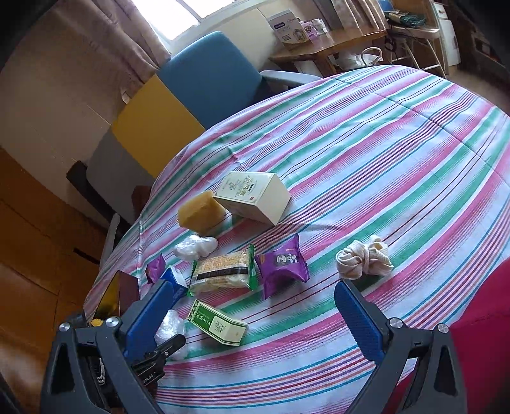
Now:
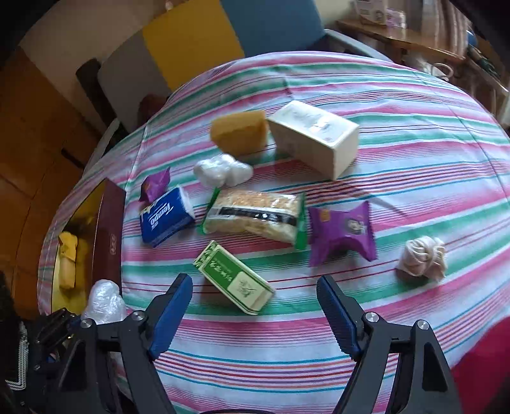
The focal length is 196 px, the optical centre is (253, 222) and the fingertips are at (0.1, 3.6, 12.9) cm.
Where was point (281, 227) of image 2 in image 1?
[236, 277]
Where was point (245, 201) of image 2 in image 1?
[211, 265]
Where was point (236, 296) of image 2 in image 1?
[216, 334]
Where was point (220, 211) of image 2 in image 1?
[197, 278]
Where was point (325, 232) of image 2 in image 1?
[264, 272]
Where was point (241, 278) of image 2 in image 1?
[216, 320]
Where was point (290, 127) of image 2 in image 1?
[227, 199]
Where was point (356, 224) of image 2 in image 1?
[283, 258]
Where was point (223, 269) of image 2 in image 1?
[204, 317]
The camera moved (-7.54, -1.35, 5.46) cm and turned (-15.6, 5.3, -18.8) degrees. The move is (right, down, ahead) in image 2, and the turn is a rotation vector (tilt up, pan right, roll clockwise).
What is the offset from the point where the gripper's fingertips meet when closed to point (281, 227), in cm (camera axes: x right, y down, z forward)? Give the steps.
Match in image 1: (236, 277)
Lens distortion: small
Corrected for the turn = (236, 277) rotated by (15.6, -5.3, 18.8) degrees = (211, 212)
Shift in x = 211 − 281 = -70 px
Pixels from centre = 211 − 253 = -42 px
Depth = (focal length × move right − pixels from centre × move ahead) / shift = (196 × (-7.54) − (-42) × 5.46) / (-70) = (-1477.84 − (-229.32)) / (-70) = -1248.52 / (-70) = 17.8 cm
Right of the camera = (x − centre x) × depth / focal length = (281 − 253) × 17.8 / 196 = 2.5 cm
Down from the camera = (y − centre y) × depth / focal length = (227 − 222) × 17.8 / 196 = 0.5 cm
Offset = (right, down, depth) − fingertips = (2.5, 0.5, 17.8) − (0.1, 3.6, 12.9) = (2.4, -3.1, 4.9) cm
Would closing now pinch that exact spot? no
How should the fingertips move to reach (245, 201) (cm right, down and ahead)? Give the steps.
Match in image 1: (211, 265)
Lens distortion: small
Corrected for the turn = (211, 265) rotated by (15.6, -5.3, 18.8) degrees = (189, 193)
Shift in x = 189 − 245 = -56 px
Pixels from centre = 189 − 253 = -64 px
Depth = (focal length × move right − pixels from centre × move ahead) / shift = (196 × (-7.54) − (-64) × 5.46) / (-56) = (-1477.84 − (-349.44)) / (-56) = -1128.4 / (-56) = 20.2 cm
Right of the camera = (x − centre x) × depth / focal length = (245 − 253) × 20.2 / 196 = -0.8 cm
Down from the camera = (y − centre y) × depth / focal length = (201 − 222) × 20.2 / 196 = -2.2 cm
Offset = (right, down, depth) − fingertips = (-0.8, -2.2, 20.2) − (0.1, 3.6, 12.9) = (-0.9, -5.8, 7.3) cm
Would closing now pinch that exact spot? no
